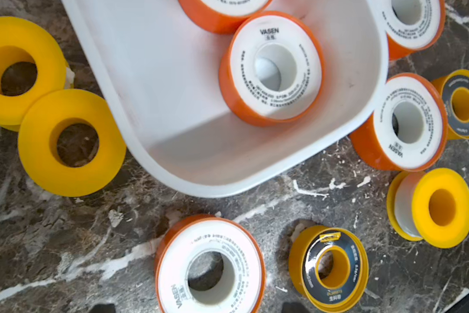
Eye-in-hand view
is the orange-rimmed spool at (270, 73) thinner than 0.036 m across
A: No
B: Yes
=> A
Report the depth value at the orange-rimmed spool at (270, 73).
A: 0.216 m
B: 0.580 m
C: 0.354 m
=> A
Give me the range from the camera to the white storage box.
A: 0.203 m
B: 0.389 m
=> A
